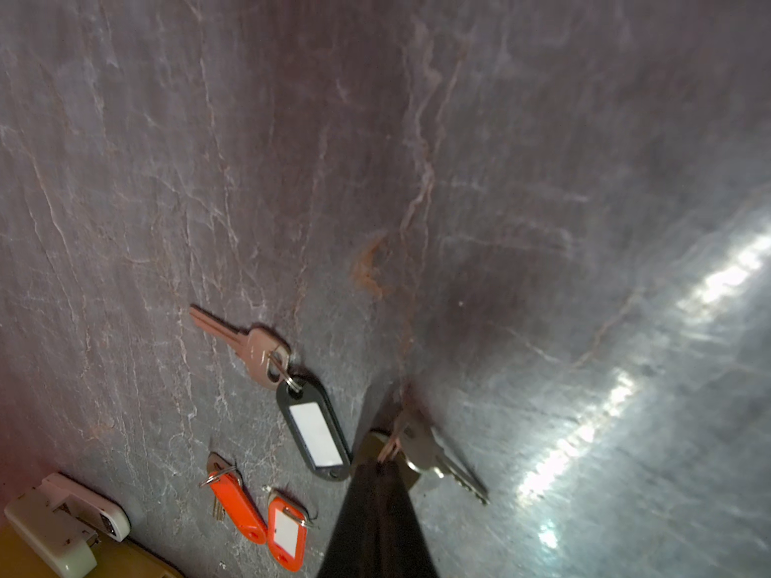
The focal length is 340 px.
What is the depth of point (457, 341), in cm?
10.0
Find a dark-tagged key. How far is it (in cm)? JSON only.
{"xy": [305, 406], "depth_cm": 13.2}
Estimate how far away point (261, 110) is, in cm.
10.3
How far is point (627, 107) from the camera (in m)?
0.07
